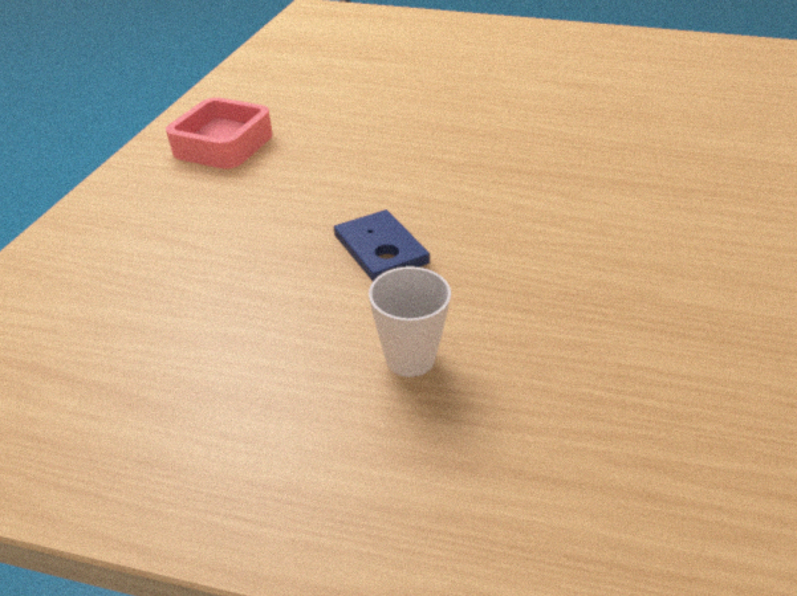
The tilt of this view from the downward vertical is 49 deg.
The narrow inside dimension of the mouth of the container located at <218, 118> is 2.2 in.
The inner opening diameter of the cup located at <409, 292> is 1.7 in.
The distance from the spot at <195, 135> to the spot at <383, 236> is 8.1 in.
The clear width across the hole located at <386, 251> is 0.7 in.
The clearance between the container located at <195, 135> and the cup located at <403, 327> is 10.0 in.
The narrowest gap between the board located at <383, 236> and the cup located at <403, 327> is 2.3 in.
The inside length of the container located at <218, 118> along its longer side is 2.5 in.
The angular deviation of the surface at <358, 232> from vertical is 90 deg.
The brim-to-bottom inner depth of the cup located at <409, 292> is 2.0 in.
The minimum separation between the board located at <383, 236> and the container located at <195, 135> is 5.4 in.
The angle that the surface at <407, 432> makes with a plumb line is 90 deg.
